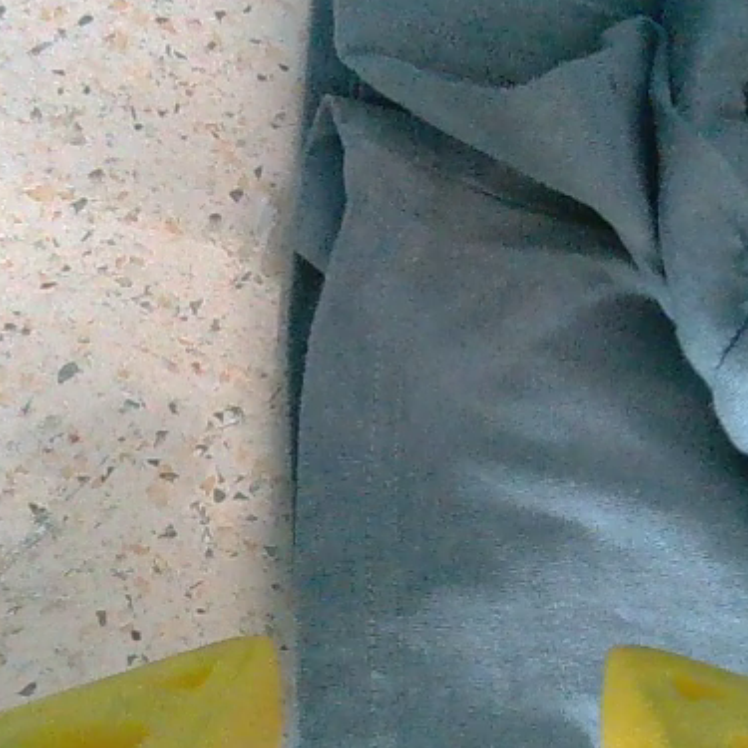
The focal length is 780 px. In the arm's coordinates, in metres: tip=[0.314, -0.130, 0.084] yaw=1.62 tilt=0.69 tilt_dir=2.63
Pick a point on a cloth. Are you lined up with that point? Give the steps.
Cloth: pixel (665, 196)
Going straight down, the gripper lands at: (313, 604)
Offset right in the image: about 0.061 m
Offset up in the image: about 0.079 m
Image right, in the arm's axes = (cos(yaw), sin(yaw)) = (cos(1.62), sin(1.62)) = (-0.049, 0.999)
Image up, in the arm's axes = (-sin(yaw), cos(yaw)) = (-0.999, -0.049)
Move = offset right * image right + offset up * image up = 0.061 * (-0.049, 0.999) + 0.079 * (-0.999, -0.049) = (-0.082, 0.057) m
Target = tip + move = (0.314, -0.130) + (-0.082, 0.057) = (0.232, -0.073) m
Length of the move = sqrt((-0.082)^2 + 0.057^2) = 0.100 m
Lined up (within 0.02 m)? 0.100 >= 0.02, so no
